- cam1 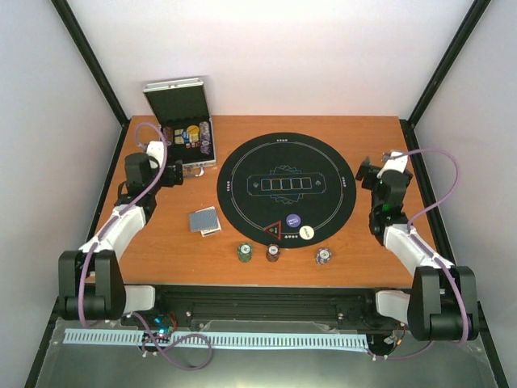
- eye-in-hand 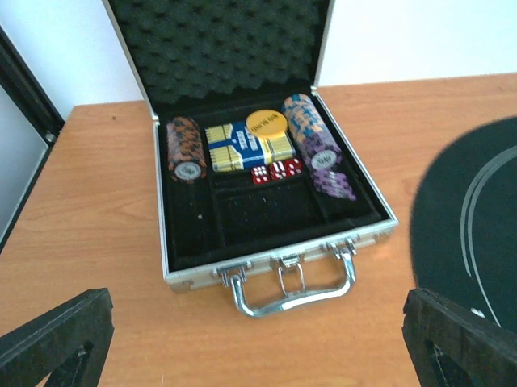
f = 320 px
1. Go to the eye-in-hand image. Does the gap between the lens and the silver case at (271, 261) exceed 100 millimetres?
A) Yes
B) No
A
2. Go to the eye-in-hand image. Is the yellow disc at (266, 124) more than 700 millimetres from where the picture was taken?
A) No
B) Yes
A
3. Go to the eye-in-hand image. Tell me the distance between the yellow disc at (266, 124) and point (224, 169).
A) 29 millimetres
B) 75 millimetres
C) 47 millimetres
B
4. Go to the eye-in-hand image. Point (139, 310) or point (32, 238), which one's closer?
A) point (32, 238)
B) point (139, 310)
B
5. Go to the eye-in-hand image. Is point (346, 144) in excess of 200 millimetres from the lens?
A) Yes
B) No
A
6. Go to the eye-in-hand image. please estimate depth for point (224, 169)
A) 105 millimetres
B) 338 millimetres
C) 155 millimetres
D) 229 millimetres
B
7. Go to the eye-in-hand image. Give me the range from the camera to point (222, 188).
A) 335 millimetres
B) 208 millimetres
A
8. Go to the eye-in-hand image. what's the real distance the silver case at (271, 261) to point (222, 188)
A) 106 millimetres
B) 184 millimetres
A
